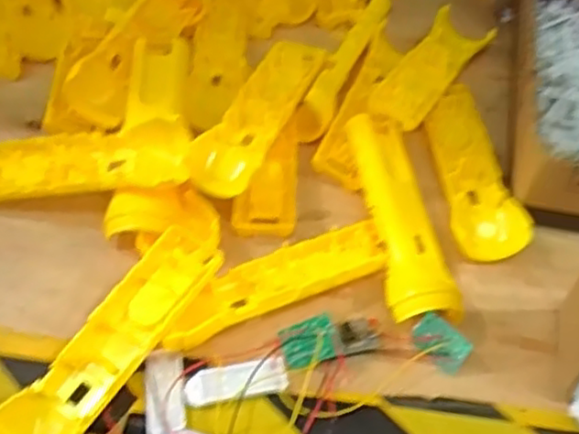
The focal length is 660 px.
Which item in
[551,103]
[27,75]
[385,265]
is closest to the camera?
[385,265]

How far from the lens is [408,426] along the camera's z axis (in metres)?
0.383

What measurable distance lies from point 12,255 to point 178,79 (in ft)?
0.563

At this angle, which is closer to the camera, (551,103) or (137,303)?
(137,303)

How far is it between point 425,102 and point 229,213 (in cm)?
17.6

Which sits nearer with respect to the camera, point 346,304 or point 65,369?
point 65,369

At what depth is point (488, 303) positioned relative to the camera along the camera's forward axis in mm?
439

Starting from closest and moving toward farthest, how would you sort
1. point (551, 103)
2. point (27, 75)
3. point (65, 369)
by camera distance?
1. point (65, 369)
2. point (551, 103)
3. point (27, 75)

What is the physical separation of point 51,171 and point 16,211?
0.042m

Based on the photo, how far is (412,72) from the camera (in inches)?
20.30

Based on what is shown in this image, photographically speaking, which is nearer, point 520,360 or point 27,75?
point 520,360

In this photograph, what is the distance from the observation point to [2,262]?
448 millimetres

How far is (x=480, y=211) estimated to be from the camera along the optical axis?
46.4 centimetres

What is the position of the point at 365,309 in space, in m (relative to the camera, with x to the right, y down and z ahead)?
(0.050, 0.061, 0.432)

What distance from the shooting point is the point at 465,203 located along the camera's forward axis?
1.534ft

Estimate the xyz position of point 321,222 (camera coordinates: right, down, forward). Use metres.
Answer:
(0.023, 0.004, 0.476)

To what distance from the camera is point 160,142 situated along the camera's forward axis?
0.452 meters

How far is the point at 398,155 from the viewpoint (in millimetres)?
471

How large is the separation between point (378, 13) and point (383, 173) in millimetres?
182

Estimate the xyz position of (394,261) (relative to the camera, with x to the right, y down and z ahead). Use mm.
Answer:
(68, 29, 421)

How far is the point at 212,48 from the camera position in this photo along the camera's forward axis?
0.563 m

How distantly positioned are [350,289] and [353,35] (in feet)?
0.728

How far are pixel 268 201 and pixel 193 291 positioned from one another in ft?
0.318
